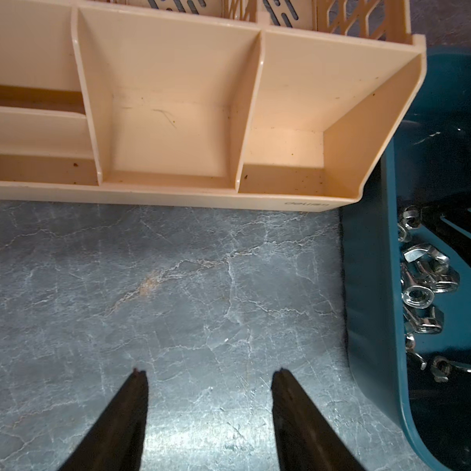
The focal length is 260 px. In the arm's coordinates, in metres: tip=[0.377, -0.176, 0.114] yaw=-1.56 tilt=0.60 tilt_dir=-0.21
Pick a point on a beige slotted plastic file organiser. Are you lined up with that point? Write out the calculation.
Beige slotted plastic file organiser: pixel (169, 191)
Where the gripper would land if lowered vertically: (190, 321)
Gap right in the image ≈ -0.015 m
Gap up in the image ≈ 0.080 m
Image right, in the arm's axes = (cos(yaw), sin(yaw)) = (cos(-1.56), sin(-1.56)) = (0.011, -1.000)
Image up, in the arm's axes = (-sin(yaw), cos(yaw)) = (1.000, 0.011)
Move = gap right · image right + gap up · image up = -0.015 · (0.011, -1.000) + 0.080 · (1.000, 0.011) = (0.080, 0.016) m
Target = tip + move = (0.377, -0.176) + (0.080, 0.016) = (0.457, -0.160) m
Length of the move = √(0.080² + 0.016²) = 0.082 m
Lined up (within 0.02 m)? 0.082 ≥ 0.02, so no
